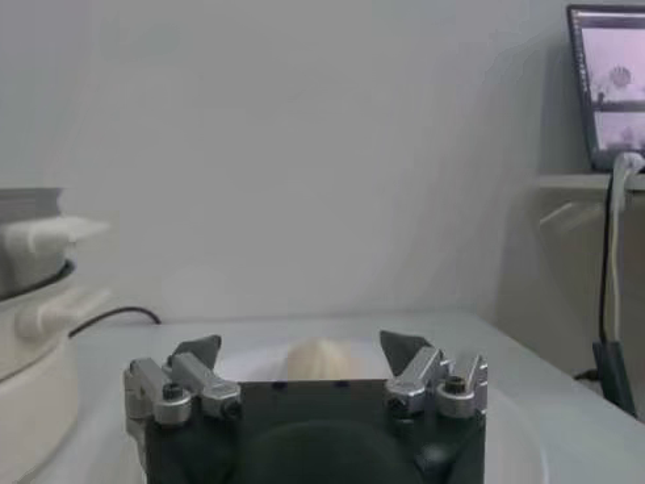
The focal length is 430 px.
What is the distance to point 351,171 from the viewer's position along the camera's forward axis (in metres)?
0.653

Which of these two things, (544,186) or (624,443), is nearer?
(624,443)

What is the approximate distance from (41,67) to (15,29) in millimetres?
55

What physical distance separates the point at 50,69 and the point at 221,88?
22.9 centimetres

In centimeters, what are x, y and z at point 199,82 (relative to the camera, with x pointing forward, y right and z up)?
(59.2, -17.2, 22.1)

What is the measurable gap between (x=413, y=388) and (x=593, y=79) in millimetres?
643

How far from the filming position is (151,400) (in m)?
0.147

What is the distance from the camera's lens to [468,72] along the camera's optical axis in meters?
0.659

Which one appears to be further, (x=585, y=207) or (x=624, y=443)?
(x=585, y=207)

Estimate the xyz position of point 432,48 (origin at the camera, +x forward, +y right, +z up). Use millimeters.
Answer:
(642, 158, 280)

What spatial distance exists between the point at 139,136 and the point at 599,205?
0.633m

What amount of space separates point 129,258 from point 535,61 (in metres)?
0.673

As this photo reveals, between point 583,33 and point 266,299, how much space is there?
23.22 inches

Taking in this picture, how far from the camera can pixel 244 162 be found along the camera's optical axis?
623 mm

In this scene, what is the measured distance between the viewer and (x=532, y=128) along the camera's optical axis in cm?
69.3

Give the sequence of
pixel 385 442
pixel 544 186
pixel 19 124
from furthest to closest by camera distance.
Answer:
pixel 544 186
pixel 19 124
pixel 385 442

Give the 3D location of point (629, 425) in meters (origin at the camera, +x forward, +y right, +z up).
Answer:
(0.413, 0.281, -0.168)

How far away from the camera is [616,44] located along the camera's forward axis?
63.9 centimetres

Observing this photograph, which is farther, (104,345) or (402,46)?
(402,46)

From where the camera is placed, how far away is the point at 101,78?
1.869 ft

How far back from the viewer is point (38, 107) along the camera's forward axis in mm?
562

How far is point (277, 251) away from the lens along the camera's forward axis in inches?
25.82

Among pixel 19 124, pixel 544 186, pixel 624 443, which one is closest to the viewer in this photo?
pixel 624 443
